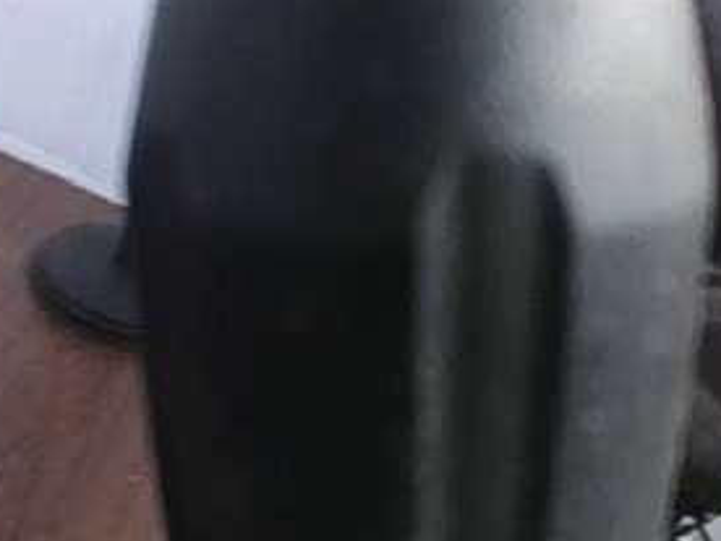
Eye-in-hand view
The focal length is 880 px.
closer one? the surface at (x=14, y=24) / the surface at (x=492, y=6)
the surface at (x=492, y=6)

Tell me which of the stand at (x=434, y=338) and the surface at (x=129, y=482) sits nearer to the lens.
the stand at (x=434, y=338)

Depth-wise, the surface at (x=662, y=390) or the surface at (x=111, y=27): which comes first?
the surface at (x=662, y=390)

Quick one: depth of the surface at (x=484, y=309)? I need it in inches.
1.6 inches

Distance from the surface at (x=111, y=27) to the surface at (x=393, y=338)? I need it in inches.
25.1 inches

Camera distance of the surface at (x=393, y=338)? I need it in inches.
1.6 inches

